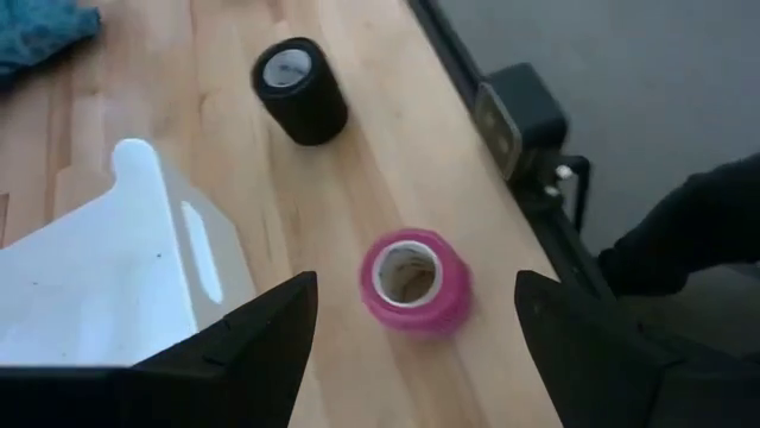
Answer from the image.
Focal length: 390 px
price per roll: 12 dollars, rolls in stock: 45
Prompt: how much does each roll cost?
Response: 12 dollars

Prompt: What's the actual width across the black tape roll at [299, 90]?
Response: 0.046 m

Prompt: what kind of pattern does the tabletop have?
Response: wood grain in long strips

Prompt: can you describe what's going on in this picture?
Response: two rolls that look like tape, one black and one pink, sit on a wooden table between a white plastic container and the table's edge. some bluish cloth is in the top left corner, and a black device is attached along the edge on the right. dark gripper fingers reach in from the bottom.

